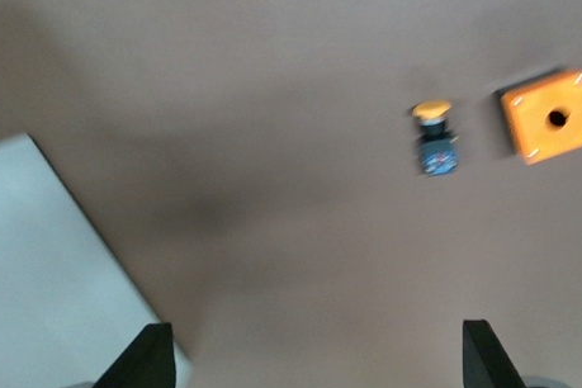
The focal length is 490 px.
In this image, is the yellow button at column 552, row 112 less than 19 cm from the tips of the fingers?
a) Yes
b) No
b)
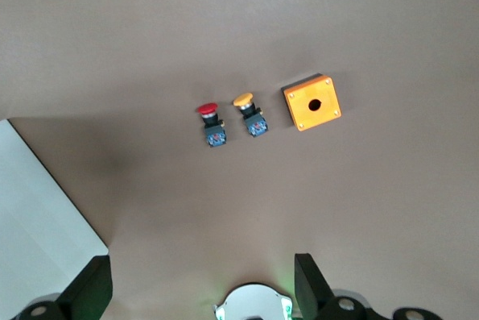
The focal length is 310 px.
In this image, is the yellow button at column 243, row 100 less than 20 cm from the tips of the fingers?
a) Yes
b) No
b)
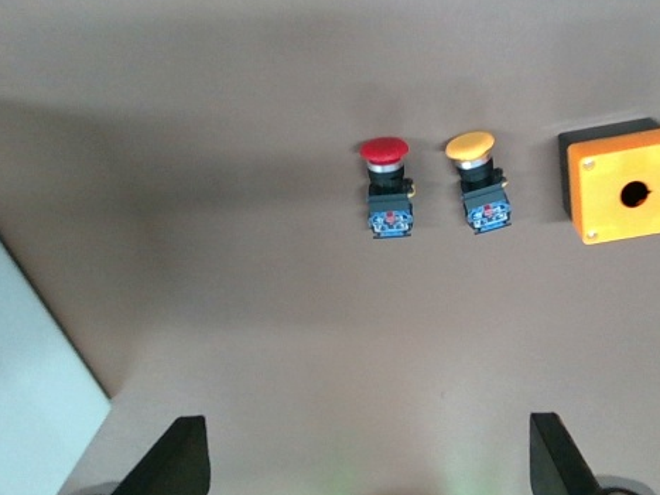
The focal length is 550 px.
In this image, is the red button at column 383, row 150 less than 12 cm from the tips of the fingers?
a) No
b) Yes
a)
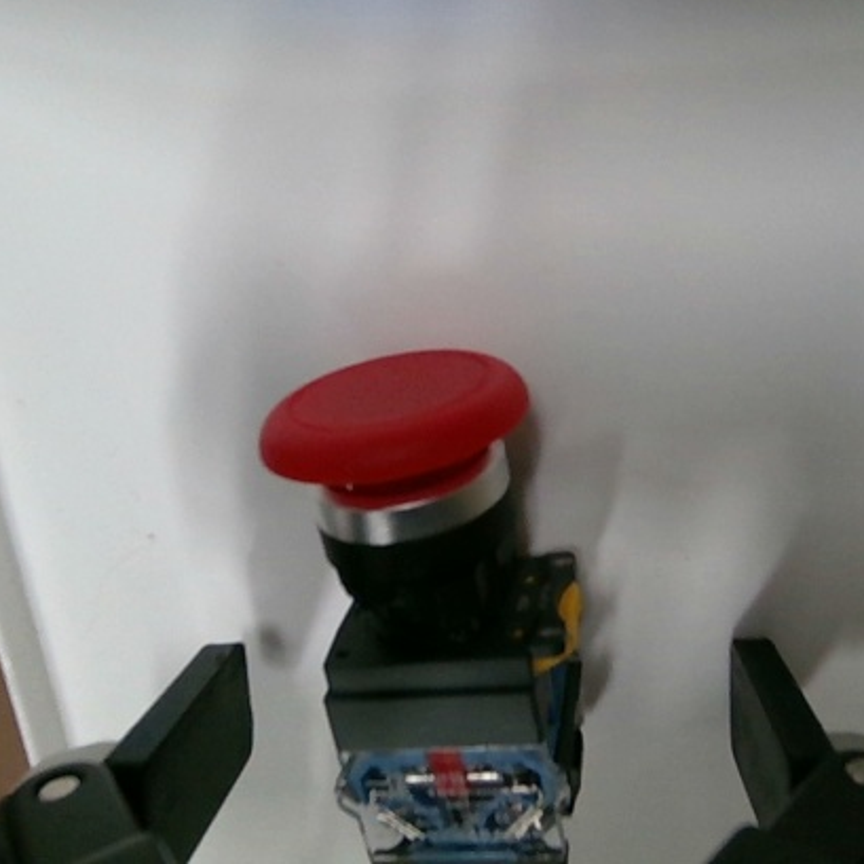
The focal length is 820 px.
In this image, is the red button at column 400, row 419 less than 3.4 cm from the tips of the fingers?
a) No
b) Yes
a)
